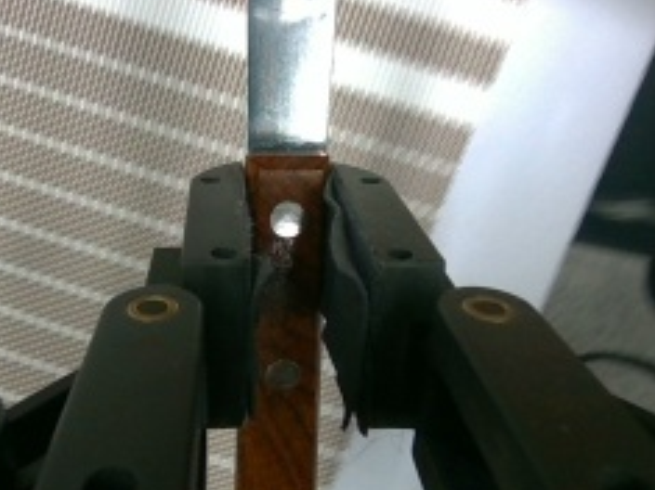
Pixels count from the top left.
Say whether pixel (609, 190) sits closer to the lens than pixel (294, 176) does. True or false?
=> False.
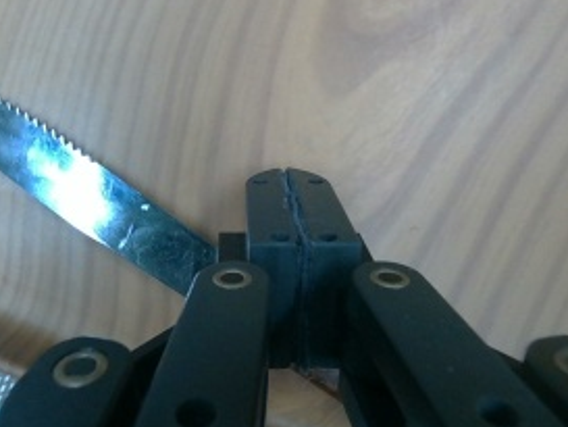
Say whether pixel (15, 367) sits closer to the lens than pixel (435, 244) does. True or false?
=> True.
